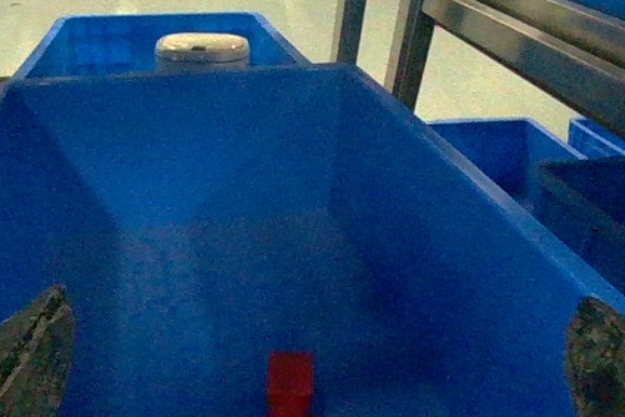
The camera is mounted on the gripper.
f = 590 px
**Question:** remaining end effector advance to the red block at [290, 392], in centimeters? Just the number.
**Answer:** 19.2

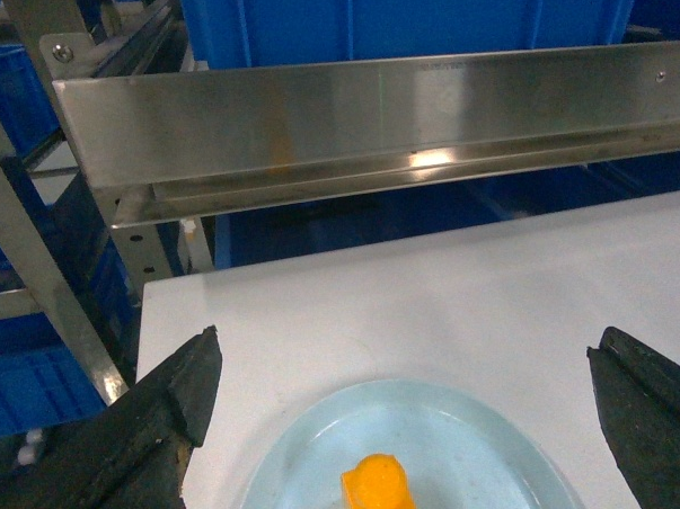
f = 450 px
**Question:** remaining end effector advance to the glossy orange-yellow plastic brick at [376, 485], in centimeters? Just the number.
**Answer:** 5.2

